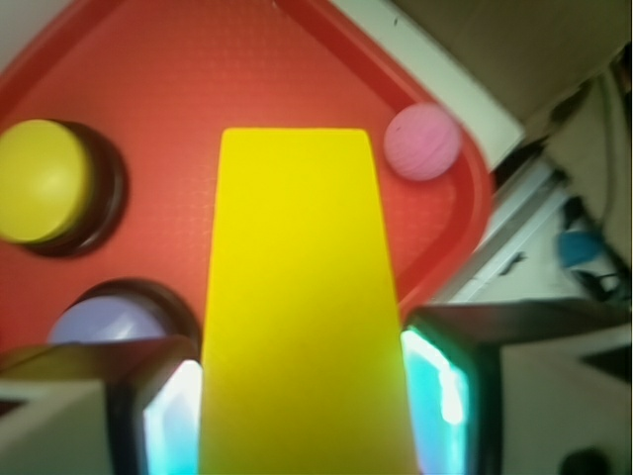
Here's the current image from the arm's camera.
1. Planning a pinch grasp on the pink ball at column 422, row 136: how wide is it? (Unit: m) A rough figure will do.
0.04 m
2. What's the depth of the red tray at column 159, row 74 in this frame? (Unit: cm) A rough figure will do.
20 cm
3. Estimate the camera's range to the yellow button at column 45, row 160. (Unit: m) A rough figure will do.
0.16 m
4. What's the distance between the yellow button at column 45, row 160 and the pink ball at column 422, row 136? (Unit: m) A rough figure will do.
0.20 m
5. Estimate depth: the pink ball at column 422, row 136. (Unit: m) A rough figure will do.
0.17 m
